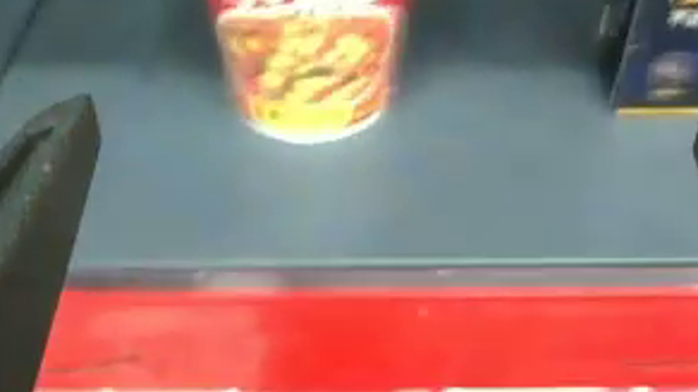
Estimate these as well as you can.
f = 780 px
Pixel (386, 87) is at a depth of 0.33 metres.
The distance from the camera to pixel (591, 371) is 0.29 metres.
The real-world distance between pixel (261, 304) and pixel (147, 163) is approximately 0.08 metres.
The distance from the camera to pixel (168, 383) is 0.28 metres.
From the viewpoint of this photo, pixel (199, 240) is 0.29 metres away.
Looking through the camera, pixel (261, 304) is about 0.28 metres away.
